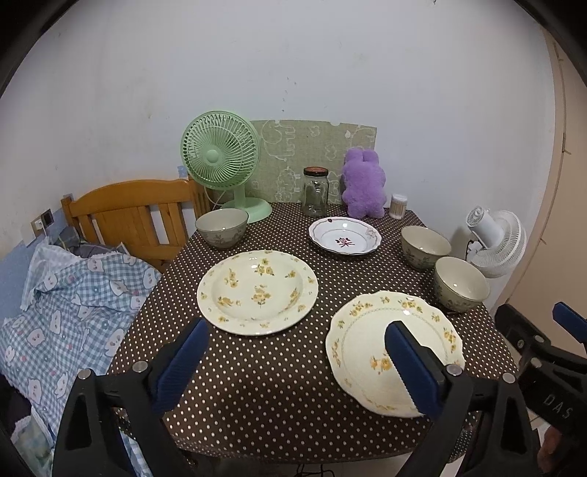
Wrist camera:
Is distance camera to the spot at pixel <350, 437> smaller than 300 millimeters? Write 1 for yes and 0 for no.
1
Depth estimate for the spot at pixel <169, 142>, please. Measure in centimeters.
approximately 62.5 centimeters
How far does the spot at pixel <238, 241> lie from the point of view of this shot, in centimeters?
approximately 54.0 centimeters
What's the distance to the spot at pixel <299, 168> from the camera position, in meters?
approximately 0.693 meters
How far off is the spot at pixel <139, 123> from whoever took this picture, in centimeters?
approximately 56.7 centimeters
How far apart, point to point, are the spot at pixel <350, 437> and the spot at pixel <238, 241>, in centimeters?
approximately 47.1 centimeters
